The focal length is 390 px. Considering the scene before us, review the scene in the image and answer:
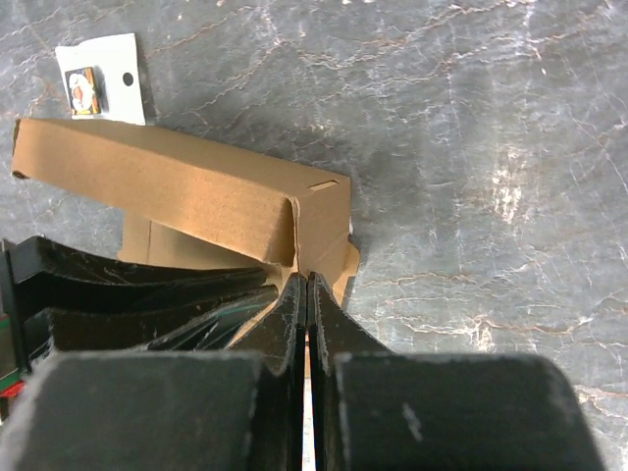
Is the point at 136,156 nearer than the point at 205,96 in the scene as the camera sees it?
Yes

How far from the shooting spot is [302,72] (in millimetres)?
195

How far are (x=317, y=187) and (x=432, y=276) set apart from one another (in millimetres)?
88

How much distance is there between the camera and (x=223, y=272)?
213 mm

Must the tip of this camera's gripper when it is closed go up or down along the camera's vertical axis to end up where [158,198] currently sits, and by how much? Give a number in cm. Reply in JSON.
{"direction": "up", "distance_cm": 3.2}

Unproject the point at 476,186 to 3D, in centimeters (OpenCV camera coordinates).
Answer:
(7.8, -2.3, 18.2)

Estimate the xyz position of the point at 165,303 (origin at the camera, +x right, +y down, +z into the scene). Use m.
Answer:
(-0.072, 0.033, 0.187)

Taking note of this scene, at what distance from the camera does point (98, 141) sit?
147mm

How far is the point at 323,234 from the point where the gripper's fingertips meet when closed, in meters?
0.024

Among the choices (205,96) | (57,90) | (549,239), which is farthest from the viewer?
(57,90)

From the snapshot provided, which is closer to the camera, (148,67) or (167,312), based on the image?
(167,312)

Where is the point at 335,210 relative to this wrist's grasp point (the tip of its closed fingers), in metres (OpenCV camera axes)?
(0.013, -0.030, 0.025)

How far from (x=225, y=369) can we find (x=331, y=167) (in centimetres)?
17.9

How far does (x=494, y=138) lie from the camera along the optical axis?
174 millimetres

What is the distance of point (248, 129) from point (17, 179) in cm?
21.2

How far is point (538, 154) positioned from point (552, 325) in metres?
0.085

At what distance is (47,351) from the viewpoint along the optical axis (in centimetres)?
13.0

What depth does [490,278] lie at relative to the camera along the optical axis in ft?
0.633

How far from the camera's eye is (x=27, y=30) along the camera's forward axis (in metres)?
0.249

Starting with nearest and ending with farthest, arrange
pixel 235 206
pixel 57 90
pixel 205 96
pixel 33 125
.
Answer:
pixel 235 206 → pixel 33 125 → pixel 205 96 → pixel 57 90

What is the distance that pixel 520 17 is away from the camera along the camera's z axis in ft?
0.515

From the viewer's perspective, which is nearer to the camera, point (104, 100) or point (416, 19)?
point (416, 19)

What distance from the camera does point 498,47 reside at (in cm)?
16.3

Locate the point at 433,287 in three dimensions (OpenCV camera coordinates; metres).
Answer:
(0.065, 0.028, 0.205)

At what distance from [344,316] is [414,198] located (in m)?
0.111

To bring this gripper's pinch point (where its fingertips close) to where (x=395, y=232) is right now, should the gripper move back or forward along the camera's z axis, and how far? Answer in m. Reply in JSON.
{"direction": "forward", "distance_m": 0.054}

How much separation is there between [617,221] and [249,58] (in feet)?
0.631
